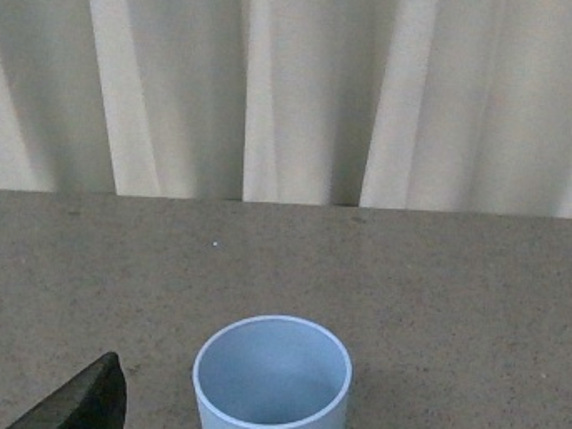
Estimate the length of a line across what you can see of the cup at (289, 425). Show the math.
True size ≈ 6.8 cm
Opposite edges: (202, 425), (342, 425)
Apparent size = 342 - 202 = 140 px
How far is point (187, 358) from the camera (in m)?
0.488
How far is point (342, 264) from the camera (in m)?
0.601
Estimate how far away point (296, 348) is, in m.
0.375
